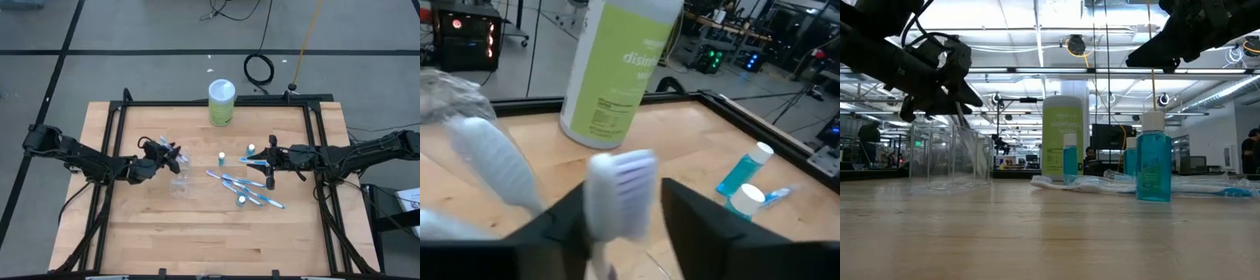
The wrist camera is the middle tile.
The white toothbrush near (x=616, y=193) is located 3.8 cm from the end effector's fingertips.
